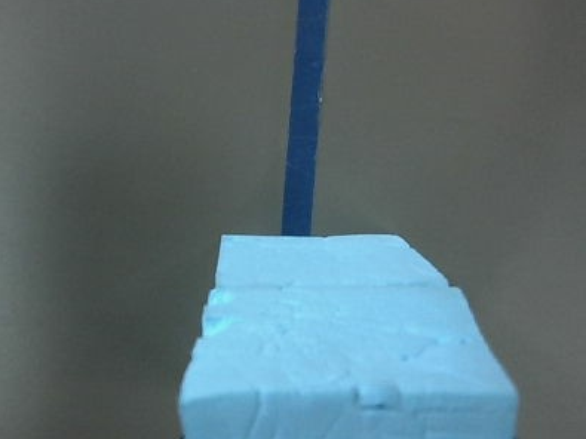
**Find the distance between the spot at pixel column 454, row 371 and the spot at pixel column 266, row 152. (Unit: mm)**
approximately 120 millimeters

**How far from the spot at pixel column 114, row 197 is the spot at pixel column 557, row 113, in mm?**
approximately 151 millimeters

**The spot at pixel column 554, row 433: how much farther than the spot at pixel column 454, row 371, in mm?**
approximately 126 millimeters

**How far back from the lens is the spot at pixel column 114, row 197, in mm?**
approximately 228 millimeters

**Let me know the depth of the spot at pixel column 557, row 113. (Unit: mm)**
approximately 231 millimeters

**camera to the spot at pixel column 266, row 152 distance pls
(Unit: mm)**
approximately 228 millimeters

